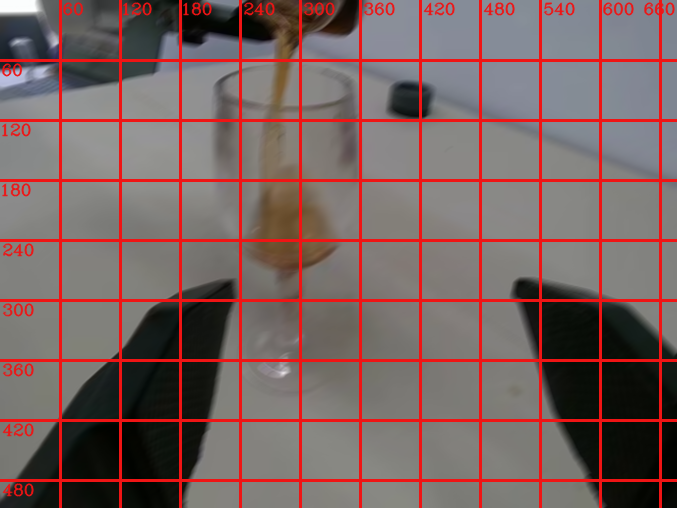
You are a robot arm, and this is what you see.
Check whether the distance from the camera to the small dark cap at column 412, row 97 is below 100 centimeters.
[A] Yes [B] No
[A] Yes
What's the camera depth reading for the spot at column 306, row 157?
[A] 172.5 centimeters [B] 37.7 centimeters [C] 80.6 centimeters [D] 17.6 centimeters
[D] 17.6 centimeters
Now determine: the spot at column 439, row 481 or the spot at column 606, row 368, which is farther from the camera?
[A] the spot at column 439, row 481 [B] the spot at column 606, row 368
[A] the spot at column 439, row 481
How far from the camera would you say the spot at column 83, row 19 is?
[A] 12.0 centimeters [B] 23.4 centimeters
[B] 23.4 centimeters
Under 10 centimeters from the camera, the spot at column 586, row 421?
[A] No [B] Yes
[B] Yes
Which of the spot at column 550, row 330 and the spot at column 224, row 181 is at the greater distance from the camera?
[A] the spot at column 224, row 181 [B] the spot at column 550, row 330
[A] the spot at column 224, row 181
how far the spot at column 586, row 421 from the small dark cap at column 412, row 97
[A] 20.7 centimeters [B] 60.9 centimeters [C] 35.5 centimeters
[B] 60.9 centimeters
